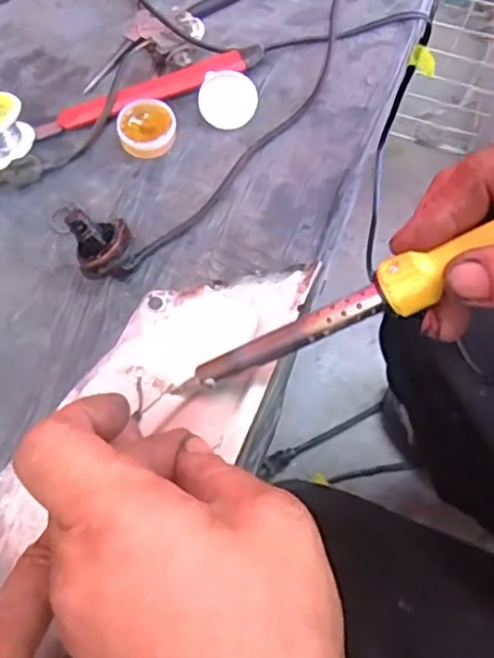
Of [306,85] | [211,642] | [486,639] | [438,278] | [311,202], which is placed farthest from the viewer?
[486,639]

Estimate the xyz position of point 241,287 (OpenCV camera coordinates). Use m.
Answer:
(-0.003, -0.022, 0.331)

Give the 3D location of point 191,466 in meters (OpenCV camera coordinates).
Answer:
(-0.022, 0.051, 0.262)

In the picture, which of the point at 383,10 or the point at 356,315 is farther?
the point at 383,10

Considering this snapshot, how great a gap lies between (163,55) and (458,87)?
768 millimetres

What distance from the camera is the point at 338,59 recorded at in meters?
0.391

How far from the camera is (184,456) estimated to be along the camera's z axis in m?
0.269

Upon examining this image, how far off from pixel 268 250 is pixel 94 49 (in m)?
0.183

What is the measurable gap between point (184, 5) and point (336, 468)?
2.202 ft

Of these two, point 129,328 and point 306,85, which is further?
point 306,85

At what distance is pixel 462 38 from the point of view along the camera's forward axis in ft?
2.955

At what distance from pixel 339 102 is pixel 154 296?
165 millimetres

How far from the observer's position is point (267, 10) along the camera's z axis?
0.400m

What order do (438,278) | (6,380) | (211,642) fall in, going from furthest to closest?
(6,380) > (438,278) > (211,642)

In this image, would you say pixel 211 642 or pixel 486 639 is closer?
pixel 211 642

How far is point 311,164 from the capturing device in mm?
357

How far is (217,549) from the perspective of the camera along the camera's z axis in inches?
8.14

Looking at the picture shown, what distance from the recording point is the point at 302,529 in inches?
8.82

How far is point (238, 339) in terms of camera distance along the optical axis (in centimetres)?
32.3

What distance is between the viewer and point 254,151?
35.8 cm

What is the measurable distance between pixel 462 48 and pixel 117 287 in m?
0.800

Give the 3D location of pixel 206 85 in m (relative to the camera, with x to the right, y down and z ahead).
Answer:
(-0.024, -0.144, 0.363)

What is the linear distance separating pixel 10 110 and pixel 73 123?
38mm
